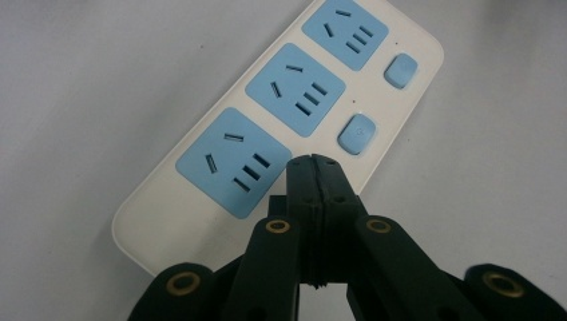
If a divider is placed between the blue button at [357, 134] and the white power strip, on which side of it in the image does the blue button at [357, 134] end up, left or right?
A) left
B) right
B
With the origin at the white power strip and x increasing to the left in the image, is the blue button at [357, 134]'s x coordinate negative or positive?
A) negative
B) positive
A
